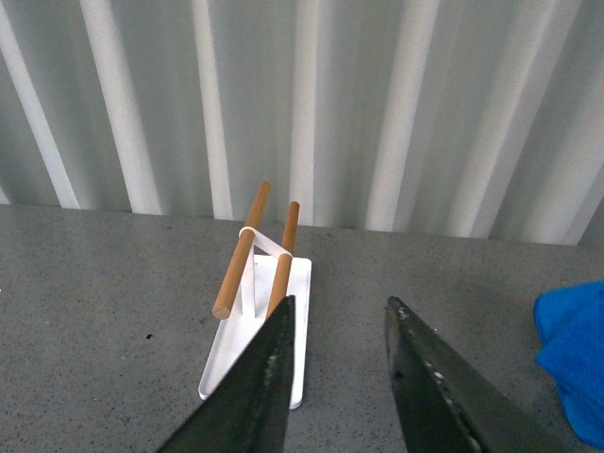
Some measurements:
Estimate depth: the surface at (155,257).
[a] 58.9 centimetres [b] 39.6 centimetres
a

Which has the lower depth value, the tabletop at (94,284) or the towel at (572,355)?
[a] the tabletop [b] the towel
b

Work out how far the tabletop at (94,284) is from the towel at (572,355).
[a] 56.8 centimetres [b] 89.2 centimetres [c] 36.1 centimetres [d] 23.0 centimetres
a

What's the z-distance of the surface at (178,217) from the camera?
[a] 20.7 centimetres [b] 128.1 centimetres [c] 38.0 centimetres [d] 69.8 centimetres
d

